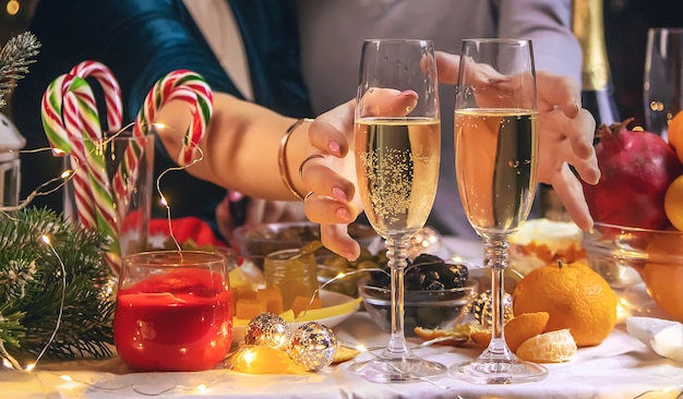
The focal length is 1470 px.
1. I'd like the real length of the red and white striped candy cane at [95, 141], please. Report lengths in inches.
I'd say 6.1 inches.
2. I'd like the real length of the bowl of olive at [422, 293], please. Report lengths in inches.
I'd say 3.1 inches.
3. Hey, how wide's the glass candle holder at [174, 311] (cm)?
Roughly 8.2 centimeters.
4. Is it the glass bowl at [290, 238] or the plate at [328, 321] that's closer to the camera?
The plate, I think.
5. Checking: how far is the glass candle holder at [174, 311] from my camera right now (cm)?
Maybe 92.6 centimeters.
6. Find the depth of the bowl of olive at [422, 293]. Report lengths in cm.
About 99.7 centimeters.
